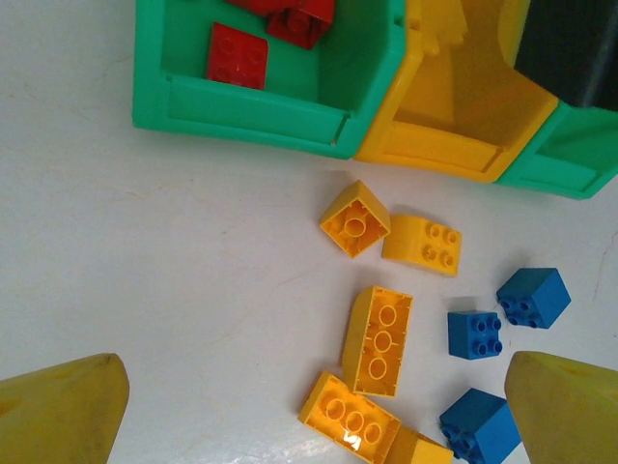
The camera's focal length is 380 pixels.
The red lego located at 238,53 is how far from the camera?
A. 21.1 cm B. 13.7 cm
A.
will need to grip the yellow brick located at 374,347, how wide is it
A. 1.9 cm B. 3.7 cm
B.
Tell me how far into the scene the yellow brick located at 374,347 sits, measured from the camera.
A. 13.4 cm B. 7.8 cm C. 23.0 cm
C.
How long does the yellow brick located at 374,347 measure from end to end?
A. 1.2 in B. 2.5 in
B.
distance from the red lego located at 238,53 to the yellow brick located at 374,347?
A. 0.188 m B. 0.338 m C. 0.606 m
A.
